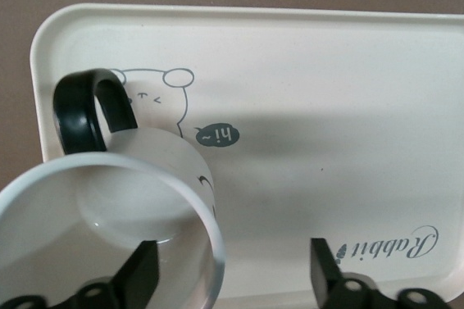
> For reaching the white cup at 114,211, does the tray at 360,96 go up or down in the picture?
Down
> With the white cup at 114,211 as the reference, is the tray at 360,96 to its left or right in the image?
Right
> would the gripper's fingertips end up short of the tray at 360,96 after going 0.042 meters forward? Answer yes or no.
Yes
